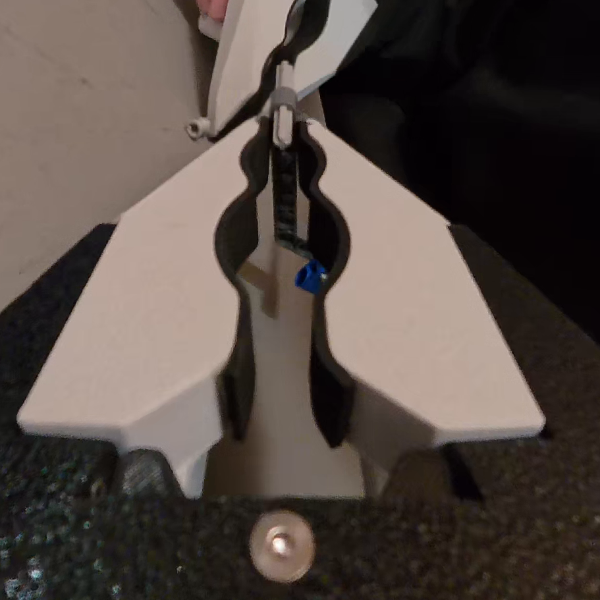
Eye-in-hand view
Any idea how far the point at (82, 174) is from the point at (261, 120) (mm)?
63 mm
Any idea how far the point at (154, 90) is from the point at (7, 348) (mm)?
151 mm
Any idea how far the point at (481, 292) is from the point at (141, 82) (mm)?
162 mm
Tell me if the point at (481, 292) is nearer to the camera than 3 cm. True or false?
false
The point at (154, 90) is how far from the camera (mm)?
196 mm
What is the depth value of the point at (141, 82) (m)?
0.191 m
